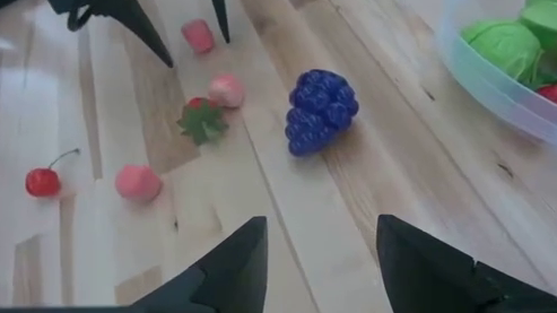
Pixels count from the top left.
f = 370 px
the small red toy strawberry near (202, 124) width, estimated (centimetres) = 3.3
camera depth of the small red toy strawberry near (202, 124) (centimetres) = 29.1
